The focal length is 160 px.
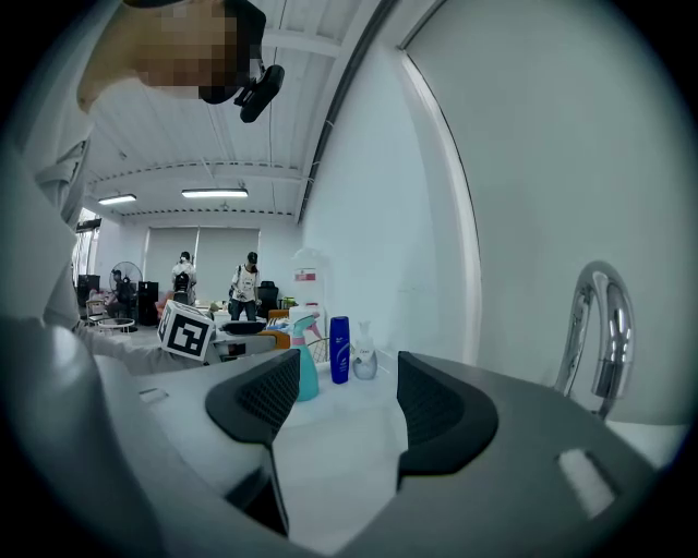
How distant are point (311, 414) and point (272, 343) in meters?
0.16

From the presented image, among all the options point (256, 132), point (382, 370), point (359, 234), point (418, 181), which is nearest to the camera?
point (418, 181)

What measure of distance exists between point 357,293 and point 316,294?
24.86 inches

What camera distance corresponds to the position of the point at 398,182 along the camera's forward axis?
1.594 feet

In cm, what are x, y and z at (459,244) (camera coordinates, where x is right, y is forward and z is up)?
(29.5, 39.3, 8.0)

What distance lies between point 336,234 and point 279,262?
3.22 meters

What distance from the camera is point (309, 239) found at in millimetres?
2484

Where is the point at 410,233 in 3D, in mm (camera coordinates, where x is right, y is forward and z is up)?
(171, 443, 114)

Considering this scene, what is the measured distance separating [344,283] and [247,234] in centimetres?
393.5

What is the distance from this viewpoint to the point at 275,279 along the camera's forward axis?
12.565 ft

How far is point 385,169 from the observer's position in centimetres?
55.6

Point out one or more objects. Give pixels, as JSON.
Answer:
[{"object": "bottle", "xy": [302, 370]}]

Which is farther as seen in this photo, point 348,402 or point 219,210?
point 219,210

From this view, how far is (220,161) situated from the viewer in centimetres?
179.4

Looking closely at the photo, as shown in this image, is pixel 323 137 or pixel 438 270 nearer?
pixel 438 270

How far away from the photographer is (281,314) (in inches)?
117.05

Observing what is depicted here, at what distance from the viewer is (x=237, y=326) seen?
12.17 inches

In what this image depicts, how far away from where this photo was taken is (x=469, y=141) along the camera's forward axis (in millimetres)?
368
